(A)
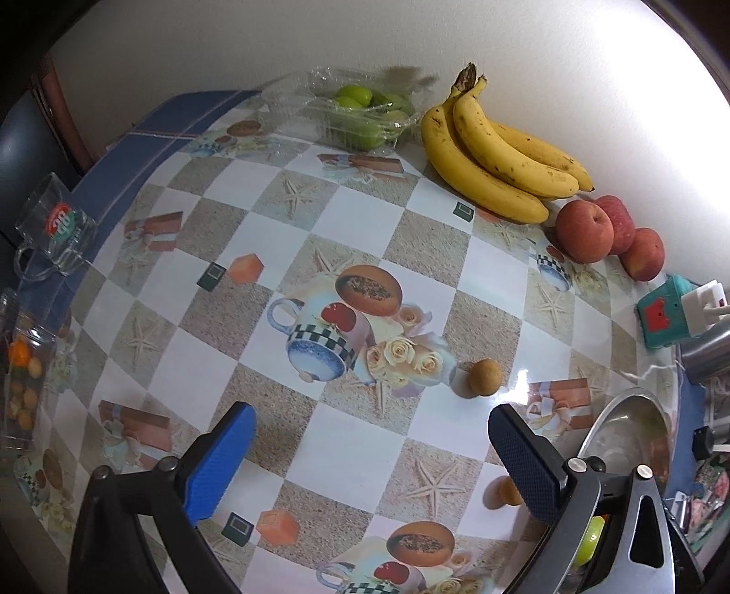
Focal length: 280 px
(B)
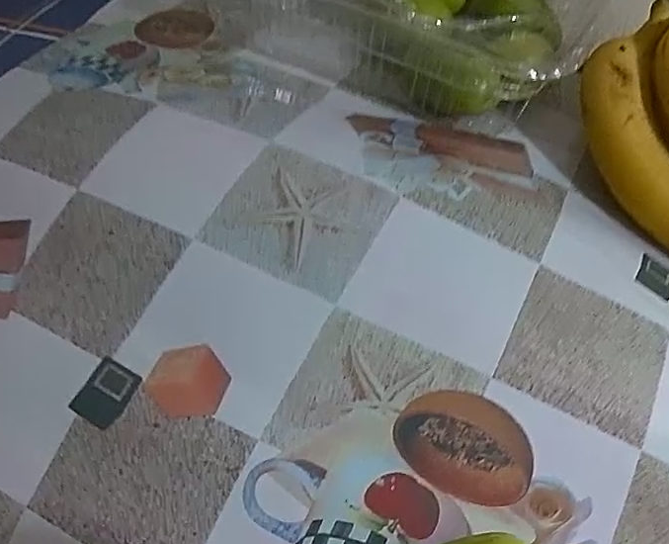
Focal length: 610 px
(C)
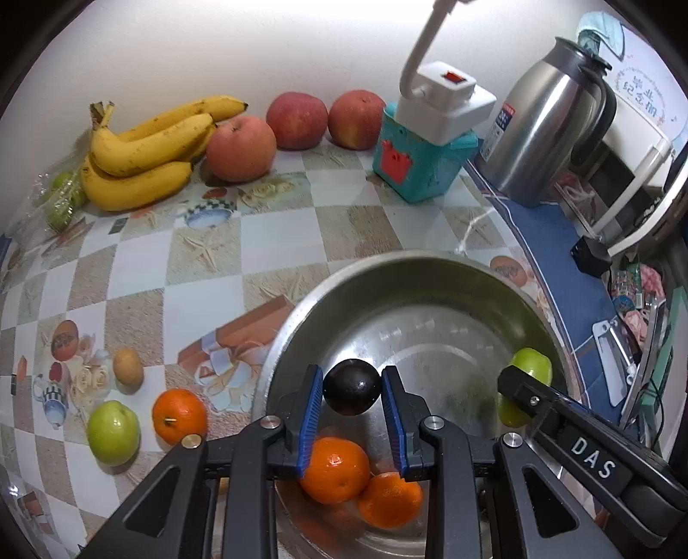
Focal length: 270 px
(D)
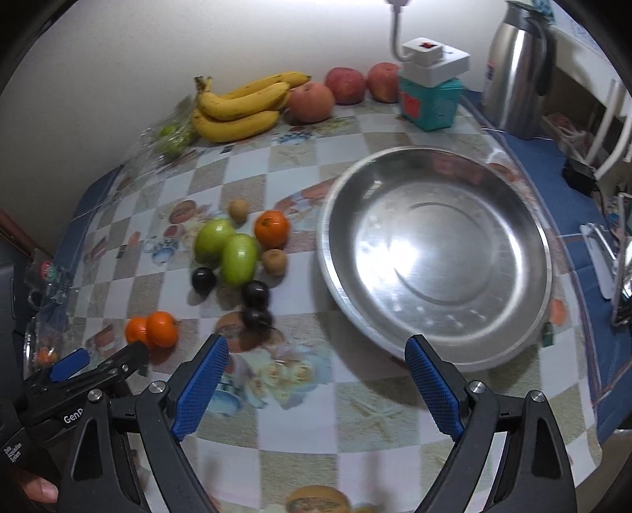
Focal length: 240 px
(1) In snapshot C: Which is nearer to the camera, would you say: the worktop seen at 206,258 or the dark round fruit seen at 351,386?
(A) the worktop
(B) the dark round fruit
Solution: B
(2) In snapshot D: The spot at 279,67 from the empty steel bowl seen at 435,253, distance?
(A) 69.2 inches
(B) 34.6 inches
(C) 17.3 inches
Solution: C
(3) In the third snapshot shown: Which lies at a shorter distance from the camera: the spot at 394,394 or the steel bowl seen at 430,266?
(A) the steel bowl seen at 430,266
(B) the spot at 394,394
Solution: B
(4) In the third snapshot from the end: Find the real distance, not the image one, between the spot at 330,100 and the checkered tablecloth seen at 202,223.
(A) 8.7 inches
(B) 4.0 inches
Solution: B
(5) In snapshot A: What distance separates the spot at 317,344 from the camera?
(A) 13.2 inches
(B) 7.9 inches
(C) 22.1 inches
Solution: B
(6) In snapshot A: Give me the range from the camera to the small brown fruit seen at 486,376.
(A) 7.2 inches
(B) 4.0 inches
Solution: A
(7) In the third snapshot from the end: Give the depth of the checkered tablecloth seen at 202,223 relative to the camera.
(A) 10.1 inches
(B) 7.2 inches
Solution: A
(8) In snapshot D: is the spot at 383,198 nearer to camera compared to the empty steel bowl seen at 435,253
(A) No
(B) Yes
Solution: A
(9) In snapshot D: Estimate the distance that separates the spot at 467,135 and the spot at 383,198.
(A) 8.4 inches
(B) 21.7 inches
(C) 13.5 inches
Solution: A
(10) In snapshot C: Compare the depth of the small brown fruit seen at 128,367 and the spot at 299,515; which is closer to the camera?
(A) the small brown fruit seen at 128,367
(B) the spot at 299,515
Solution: B
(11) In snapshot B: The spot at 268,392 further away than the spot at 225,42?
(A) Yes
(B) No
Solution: B
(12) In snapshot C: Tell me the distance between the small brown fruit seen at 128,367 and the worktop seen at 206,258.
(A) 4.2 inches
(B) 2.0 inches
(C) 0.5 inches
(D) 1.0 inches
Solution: A
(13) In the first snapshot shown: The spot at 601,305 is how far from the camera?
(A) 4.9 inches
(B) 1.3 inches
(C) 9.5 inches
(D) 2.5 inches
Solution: C
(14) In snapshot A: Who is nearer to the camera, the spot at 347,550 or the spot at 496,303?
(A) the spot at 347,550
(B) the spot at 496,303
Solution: A
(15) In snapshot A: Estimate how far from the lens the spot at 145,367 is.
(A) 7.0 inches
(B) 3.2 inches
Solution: A
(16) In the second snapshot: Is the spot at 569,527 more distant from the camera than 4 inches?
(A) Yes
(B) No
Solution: A
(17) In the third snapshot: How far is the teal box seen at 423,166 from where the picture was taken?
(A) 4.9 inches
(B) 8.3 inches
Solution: B
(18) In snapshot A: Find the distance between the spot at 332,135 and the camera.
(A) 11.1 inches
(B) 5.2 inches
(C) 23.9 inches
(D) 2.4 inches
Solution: A
